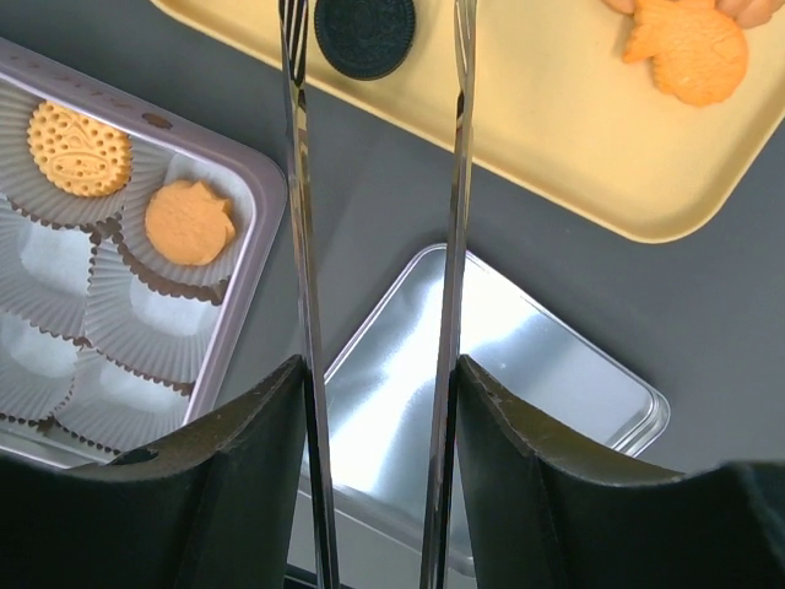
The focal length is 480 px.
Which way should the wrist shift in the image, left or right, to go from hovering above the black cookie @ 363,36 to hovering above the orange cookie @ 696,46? right
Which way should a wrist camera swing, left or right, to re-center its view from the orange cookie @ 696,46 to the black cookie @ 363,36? left
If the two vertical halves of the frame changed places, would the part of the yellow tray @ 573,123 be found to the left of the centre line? yes
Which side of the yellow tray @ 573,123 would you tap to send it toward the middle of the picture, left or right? right
